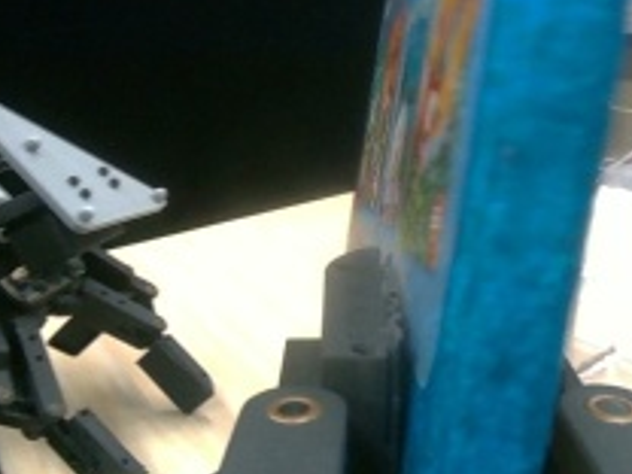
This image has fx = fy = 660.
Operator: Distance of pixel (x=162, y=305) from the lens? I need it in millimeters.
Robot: Approx. 475 millimeters.
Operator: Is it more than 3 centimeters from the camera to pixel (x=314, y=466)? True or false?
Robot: True.
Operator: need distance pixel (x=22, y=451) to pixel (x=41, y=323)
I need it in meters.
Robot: Approx. 0.076 meters.
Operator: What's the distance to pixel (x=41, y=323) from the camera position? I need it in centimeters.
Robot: Approx. 30.3 centimeters.
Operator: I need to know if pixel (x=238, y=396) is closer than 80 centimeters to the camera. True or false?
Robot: True.
